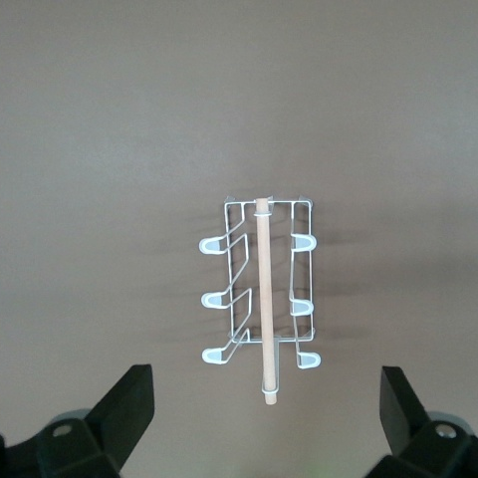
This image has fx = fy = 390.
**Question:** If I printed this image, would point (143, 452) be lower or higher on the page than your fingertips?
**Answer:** lower

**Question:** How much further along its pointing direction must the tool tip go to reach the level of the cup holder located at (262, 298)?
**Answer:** about 28.3 centimetres

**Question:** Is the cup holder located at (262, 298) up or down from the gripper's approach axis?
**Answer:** down

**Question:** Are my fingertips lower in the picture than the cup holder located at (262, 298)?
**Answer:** yes

